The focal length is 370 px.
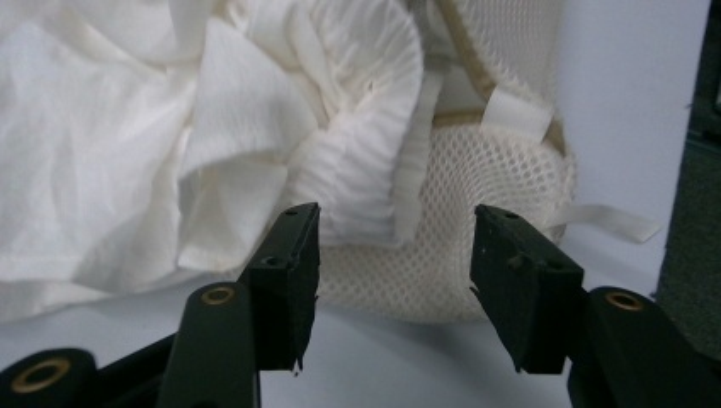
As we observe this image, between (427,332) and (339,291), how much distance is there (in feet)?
0.135

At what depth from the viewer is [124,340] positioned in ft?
0.545

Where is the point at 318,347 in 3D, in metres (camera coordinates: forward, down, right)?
(0.155, 0.060, -0.017)

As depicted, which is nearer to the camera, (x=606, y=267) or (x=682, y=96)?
(x=606, y=267)

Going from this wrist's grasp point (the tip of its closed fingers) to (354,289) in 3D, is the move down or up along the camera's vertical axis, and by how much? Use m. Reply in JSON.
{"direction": "down", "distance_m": 0.025}

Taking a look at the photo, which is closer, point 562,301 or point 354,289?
point 562,301

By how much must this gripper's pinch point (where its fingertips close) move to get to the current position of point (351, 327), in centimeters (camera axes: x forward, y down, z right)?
(4.4, 4.4, -1.2)

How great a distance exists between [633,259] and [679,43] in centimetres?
16.0

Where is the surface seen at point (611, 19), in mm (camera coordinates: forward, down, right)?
(238, -121, 164)

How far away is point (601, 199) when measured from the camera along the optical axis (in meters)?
0.177

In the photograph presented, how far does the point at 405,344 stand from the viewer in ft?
0.496

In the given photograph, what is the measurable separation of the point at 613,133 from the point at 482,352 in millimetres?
139

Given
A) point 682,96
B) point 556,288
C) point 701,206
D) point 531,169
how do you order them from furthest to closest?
point 701,206
point 682,96
point 531,169
point 556,288

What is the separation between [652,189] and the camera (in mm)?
178

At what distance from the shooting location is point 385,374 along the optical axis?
146 mm

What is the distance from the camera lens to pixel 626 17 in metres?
0.239

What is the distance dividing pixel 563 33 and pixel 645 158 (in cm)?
9.7

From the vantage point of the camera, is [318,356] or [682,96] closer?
[318,356]

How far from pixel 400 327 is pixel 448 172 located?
67 millimetres

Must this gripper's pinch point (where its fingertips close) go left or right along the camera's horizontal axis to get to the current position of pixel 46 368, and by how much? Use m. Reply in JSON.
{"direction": "left", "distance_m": 0.056}

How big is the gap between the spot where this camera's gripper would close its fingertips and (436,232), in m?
0.035

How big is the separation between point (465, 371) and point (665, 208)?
124 millimetres

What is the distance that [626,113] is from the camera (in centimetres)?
20.3

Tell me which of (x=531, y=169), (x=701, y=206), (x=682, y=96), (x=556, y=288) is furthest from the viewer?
(x=701, y=206)

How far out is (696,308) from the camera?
2.750 feet

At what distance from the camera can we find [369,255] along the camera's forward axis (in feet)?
0.475

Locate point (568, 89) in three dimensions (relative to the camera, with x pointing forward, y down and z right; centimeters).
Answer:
(21.2, -6.7, 12.1)
